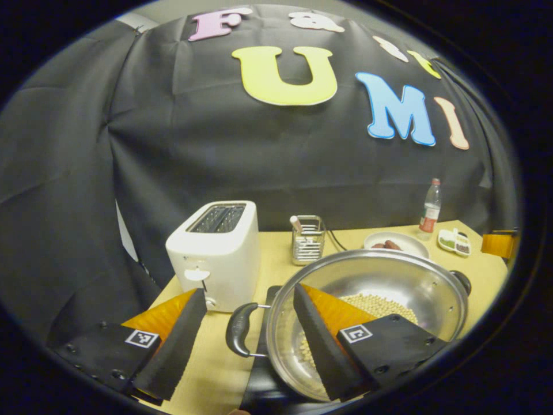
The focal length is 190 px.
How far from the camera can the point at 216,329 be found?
0.818 ft

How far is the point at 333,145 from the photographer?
21.03 inches

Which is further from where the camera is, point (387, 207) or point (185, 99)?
point (387, 207)

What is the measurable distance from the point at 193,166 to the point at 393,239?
2.288 feet

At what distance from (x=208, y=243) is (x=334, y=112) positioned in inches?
21.71

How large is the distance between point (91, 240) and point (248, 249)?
0.516m

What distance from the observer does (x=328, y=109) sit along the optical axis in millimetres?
487

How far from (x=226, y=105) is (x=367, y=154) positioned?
48.0 centimetres

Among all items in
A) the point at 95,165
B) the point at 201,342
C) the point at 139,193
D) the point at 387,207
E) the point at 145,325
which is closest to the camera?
the point at 145,325

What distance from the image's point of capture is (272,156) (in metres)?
0.533

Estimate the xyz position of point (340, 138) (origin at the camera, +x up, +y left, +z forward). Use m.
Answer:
(0.247, -0.212, 0.526)

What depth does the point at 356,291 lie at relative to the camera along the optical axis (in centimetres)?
26.5

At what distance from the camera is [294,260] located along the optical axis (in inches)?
18.15

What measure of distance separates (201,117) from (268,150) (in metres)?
0.237

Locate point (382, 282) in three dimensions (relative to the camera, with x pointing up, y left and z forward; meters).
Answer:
(-0.144, -0.196, 0.261)

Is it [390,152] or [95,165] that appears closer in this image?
[95,165]

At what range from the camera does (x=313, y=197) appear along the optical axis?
593 mm

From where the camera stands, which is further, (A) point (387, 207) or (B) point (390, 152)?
(A) point (387, 207)

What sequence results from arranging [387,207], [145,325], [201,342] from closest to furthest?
[145,325]
[201,342]
[387,207]

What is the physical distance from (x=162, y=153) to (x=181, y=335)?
590mm

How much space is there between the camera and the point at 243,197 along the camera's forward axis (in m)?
0.576

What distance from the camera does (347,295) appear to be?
263 millimetres

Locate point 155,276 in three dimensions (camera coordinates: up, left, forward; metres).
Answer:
(-0.392, 0.575, 0.692)
